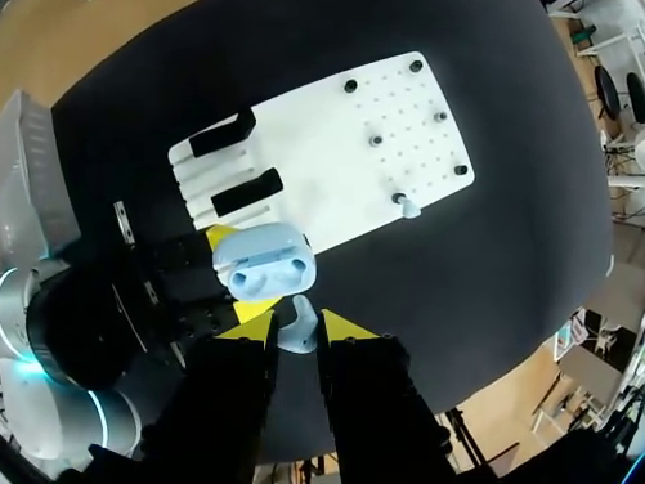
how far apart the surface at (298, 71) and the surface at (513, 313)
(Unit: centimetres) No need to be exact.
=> Best guess: 42 cm.
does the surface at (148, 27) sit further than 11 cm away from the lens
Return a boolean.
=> True
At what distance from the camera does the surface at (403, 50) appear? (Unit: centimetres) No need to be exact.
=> It's about 24 cm away.
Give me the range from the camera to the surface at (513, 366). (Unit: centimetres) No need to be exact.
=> 34 cm from the camera.
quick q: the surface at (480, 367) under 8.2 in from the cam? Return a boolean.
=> False
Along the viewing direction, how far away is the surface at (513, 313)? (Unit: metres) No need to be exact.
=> Roughly 0.32 m.
